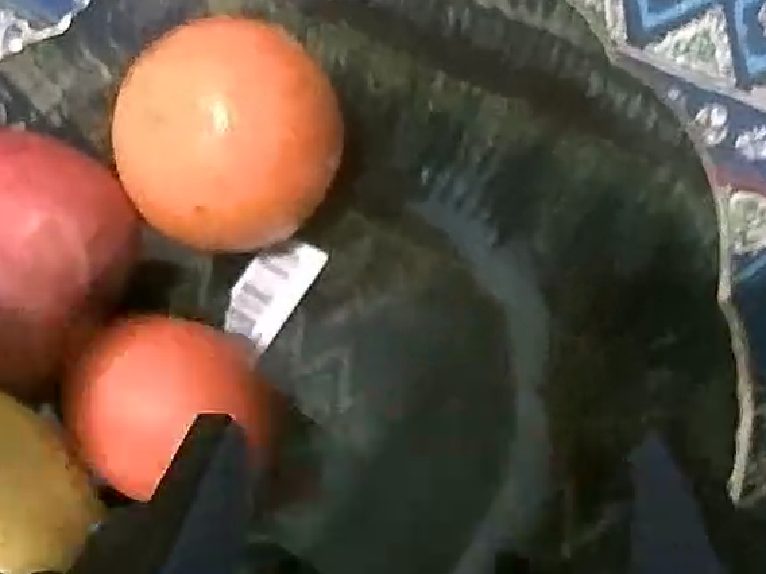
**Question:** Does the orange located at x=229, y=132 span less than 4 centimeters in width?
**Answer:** Nope.

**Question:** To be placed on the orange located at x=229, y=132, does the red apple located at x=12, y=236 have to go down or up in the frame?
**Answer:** Up.

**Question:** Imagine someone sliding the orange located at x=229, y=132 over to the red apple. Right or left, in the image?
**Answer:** Left.

